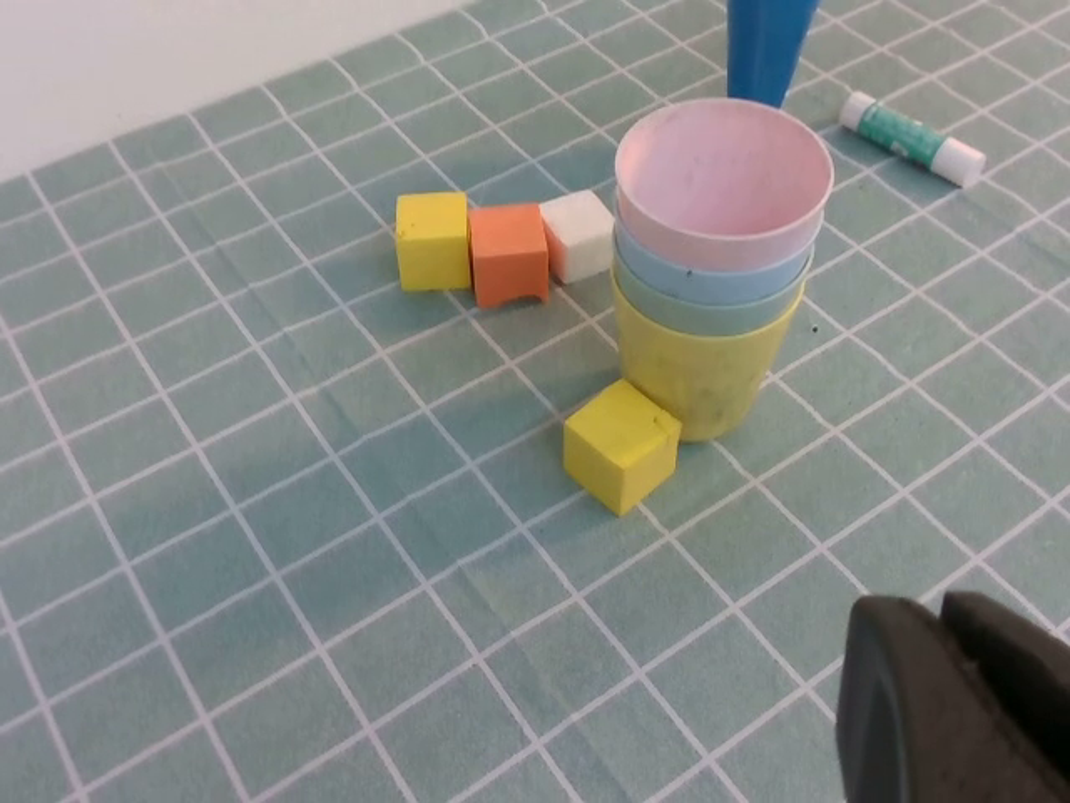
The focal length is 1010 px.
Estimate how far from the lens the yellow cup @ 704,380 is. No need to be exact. 42 cm
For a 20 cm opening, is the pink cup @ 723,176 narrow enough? yes
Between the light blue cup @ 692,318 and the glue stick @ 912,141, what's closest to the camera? the light blue cup
